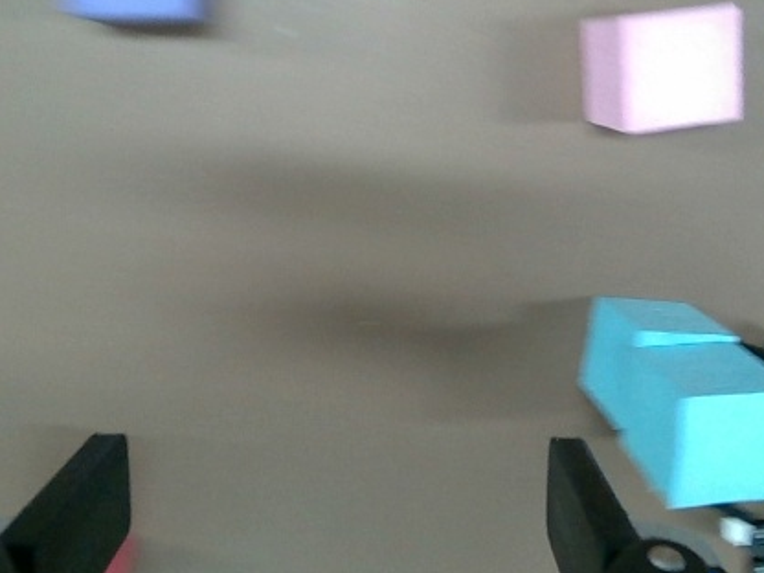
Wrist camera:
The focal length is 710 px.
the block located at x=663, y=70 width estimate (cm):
8.5
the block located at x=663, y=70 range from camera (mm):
371
